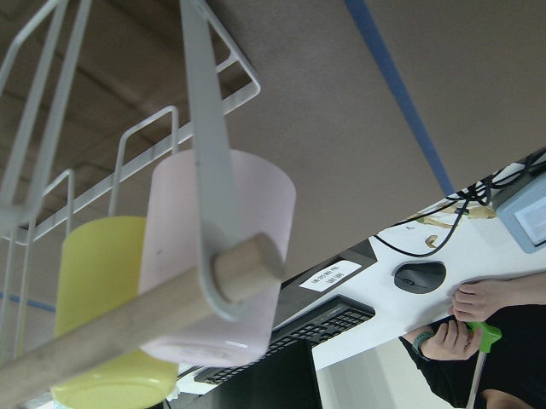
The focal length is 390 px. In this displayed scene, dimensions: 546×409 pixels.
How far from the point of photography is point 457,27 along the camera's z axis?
0.252 meters

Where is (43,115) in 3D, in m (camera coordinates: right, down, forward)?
(-0.141, -0.054, 0.242)

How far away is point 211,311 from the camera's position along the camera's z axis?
10.0 centimetres

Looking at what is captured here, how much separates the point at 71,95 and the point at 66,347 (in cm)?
17.2

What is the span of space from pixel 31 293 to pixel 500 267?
833mm

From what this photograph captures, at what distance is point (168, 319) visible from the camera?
102mm

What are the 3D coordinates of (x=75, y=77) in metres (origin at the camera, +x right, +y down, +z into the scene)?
(-0.114, -0.073, 0.226)

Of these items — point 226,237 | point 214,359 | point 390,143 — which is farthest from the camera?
point 390,143

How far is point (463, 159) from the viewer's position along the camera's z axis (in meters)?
0.356

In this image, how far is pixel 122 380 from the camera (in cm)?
17.3

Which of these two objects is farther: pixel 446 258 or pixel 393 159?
pixel 446 258

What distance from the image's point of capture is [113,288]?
0.187 meters

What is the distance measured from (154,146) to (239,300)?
19.9 centimetres

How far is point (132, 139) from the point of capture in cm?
26.7

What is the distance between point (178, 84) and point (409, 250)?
1.808 feet

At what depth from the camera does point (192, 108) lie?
0.133m

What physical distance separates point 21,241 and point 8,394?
0.222 m

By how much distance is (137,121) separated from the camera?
258 mm

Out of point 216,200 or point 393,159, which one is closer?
point 216,200

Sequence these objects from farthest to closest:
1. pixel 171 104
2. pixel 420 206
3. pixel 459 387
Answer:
1. pixel 459 387
2. pixel 420 206
3. pixel 171 104

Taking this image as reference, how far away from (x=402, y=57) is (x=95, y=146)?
0.214m

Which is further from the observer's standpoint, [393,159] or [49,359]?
[393,159]

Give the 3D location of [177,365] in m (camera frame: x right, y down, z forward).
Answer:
(-0.048, 0.079, 0.193)
